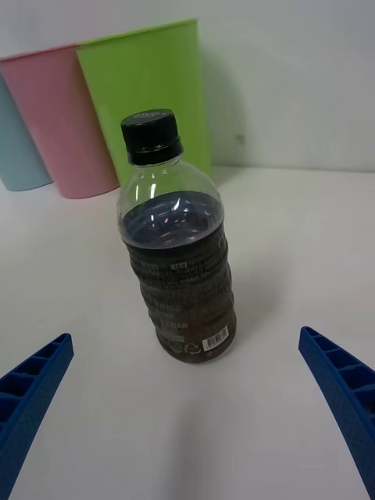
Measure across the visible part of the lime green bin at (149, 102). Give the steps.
Real span ≈ 14.2 cm
Opposite edges: (96, 110), (203, 96)
Apparent span = √((203 - 96)² + (110 - 96)²) = 108 px
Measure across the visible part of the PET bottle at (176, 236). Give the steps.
Real span ≈ 6.3 cm
Opposite edges: (124, 242), (224, 231)
Apparent span = √((224 - 124)² + (242 - 231)²) = 101 px
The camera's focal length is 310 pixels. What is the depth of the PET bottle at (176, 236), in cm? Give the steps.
Distance = focal length · real span / apparent span = 310 · 6.3 / 101 = 19.3 cm
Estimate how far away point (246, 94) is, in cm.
46.4
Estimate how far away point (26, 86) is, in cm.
42.8
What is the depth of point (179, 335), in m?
0.224
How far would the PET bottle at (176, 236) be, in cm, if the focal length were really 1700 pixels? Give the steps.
Distance = focal length · real span / apparent span = 1700 · 6.3 / 101 = 106.0 cm
